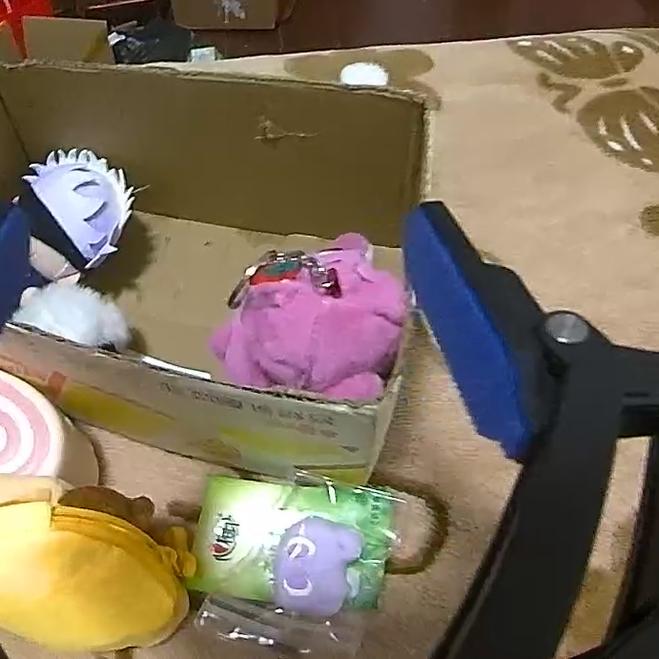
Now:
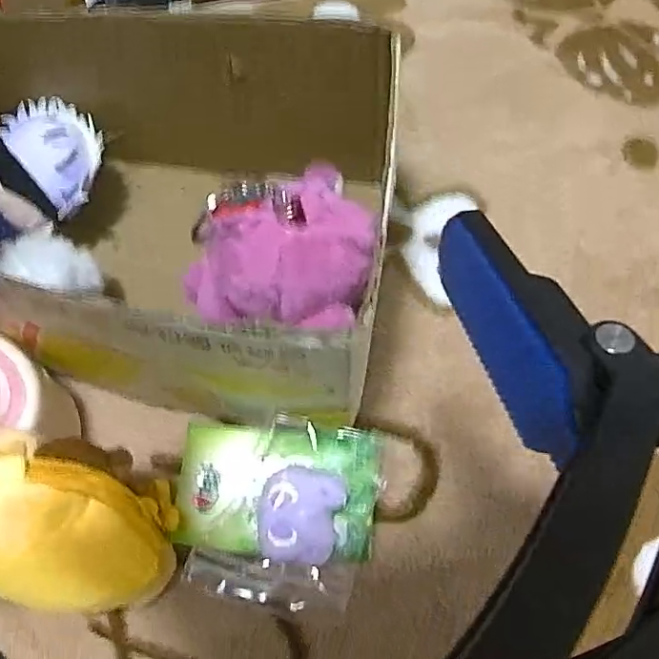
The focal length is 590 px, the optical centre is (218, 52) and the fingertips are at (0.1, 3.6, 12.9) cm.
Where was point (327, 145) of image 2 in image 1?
[354, 209]
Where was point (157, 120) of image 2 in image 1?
[186, 176]
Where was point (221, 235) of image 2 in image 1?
[258, 303]
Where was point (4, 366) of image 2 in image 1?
[28, 413]
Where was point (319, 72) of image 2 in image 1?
[350, 137]
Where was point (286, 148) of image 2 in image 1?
[313, 210]
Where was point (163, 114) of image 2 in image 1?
[192, 171]
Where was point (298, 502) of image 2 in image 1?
[314, 554]
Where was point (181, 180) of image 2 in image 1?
[207, 236]
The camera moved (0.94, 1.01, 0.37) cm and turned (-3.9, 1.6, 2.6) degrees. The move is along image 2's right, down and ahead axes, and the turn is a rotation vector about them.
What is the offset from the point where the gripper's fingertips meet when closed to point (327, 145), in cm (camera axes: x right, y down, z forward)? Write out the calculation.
Same point in image 1: (354, 209)
Lens distortion: too large to triangulate
Estimated depth ≈ 29.4 cm
Right of the camera ≈ 5.6 cm
Down from the camera ≈ 4.7 cm
Offset = (right, down, depth) - fingertips = (5.6, 4.7, 29.4) - (0.1, 3.6, 12.9) = (5.5, 1.1, 16.5) cm
Would the fingertips close on that exact spot? no
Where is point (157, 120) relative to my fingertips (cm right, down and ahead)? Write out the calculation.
Same point in image 1: (186, 176)
Lens distortion: small
Without the rotation = (186, 176) rotated by (3.9, -1.6, -2.6) degrees = (175, 136)
Disparity in x = 175 - 157 = 18 px
Pixels from centre = 175 - 218 = -43 px
Depth = (focal length · move right - pixels from centre · move ahead) / disparity = (590 · 0.94 - (-43) · 0.37) / 18 = (554.6 - (-15.91)) / 18 = 570.51 / 18 = 31.7 cm
Right of the camera = (x - centre x) · depth / focal length = (157 - 218) · 31.7 / 590 = -3.3 cm
Down from the camera = (y - centre y) · depth / focal length = (120 - 52) · 31.7 / 590 = 3.7 cm
Offset = (right, down, depth) - fingertips = (-3.3, 3.7, 31.7) - (0.1, 3.6, 12.9) = (-3.4, 0.1, 18.8) cm
Would the fingertips close on that exact spot? no
